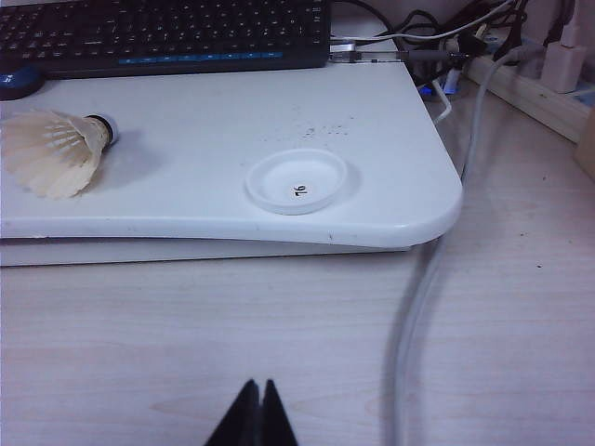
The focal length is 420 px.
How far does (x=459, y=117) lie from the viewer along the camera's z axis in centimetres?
46.4

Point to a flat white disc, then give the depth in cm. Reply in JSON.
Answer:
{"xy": [297, 181], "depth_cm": 28.7}

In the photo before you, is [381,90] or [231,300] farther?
[381,90]

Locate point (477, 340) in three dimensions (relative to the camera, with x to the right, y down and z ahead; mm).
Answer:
(102, 69, 248)

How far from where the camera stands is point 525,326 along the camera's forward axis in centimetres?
25.3

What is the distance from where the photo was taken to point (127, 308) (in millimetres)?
281

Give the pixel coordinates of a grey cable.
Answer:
[423, 289]

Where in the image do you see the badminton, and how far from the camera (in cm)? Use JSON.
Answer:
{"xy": [51, 150], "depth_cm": 29.5}

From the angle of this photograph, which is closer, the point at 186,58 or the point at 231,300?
the point at 231,300

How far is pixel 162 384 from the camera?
23.7 centimetres

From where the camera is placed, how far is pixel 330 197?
0.875 ft

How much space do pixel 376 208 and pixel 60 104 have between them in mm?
349

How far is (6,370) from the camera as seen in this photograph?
25.0cm

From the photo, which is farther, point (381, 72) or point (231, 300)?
point (381, 72)

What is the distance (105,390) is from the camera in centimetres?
23.6

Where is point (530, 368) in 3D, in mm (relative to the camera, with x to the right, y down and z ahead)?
(124, 80, 232)

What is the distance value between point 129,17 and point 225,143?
0.29m

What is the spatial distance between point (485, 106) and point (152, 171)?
0.37 meters

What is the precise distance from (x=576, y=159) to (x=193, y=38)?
407 mm

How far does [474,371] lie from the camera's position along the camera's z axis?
23.3 cm
